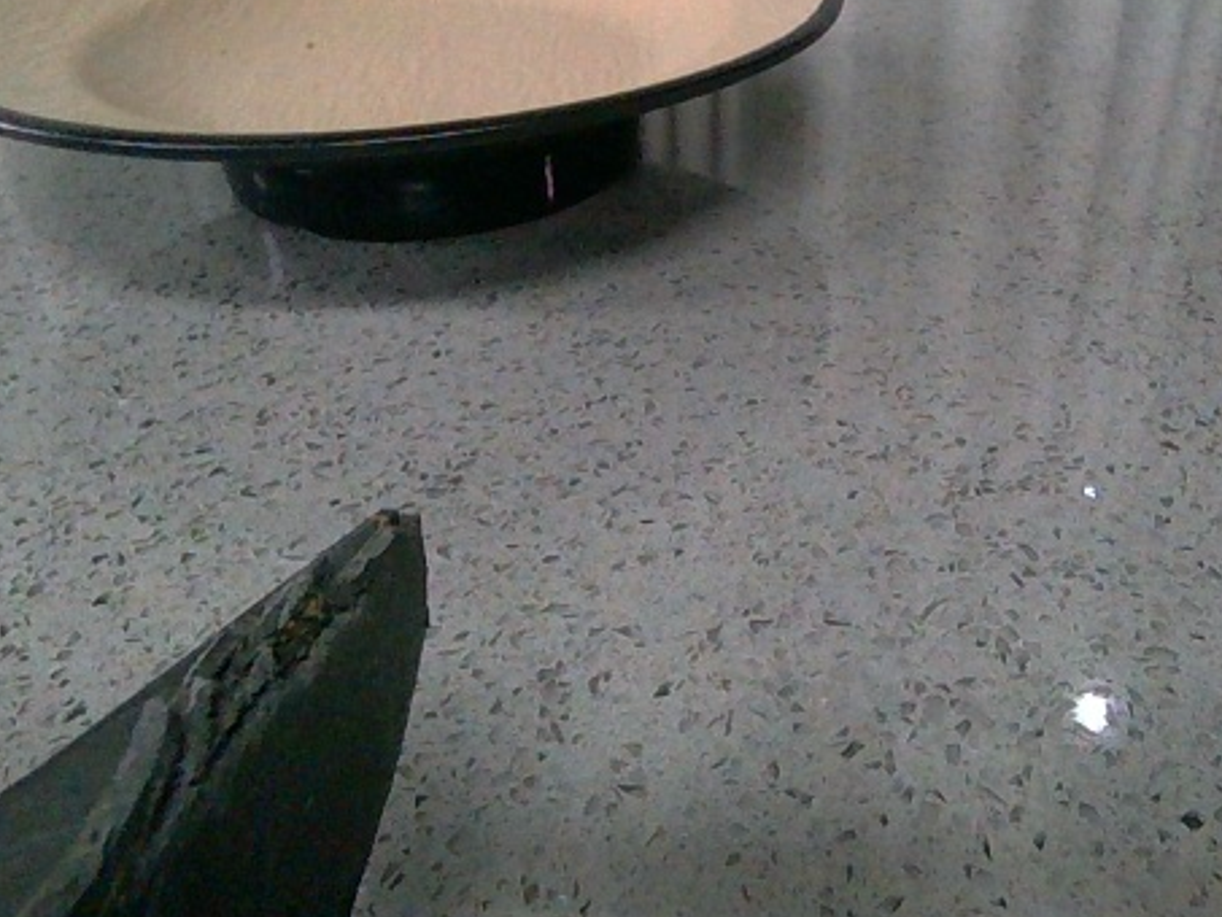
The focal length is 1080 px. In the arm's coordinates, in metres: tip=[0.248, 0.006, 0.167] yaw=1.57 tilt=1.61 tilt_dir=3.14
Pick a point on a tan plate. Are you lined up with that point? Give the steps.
Tan plate: at (376, 22)
Where the gripper would land if lowered straight down: (832, 858)
Offset right in the picture ≈ -0.125 m
Offset up in the picture ≈ 0.253 m
Picture right, in the arm's axes = (cos(yaw), sin(yaw)) = (cos(1.57), sin(1.57)) = (0.001, 1.000)
Picture up, in the arm's axes = (-sin(yaw), cos(yaw)) = (-1.000, 0.001)
Move = offset right * picture right + offset up * picture up = -0.125 * (0.001, 1.000) + 0.253 * (-1.000, 0.001) = (-0.253, -0.125) m
Goal = tip + move = (0.248, 0.006) + (-0.253, -0.125) = (-0.005, -0.119) m
Distance to move = sqrt((-0.253)^2 + (-0.125)^2) = 0.282 m
Lined up (within 0.02 m)? 0.282 >= 0.02, so no
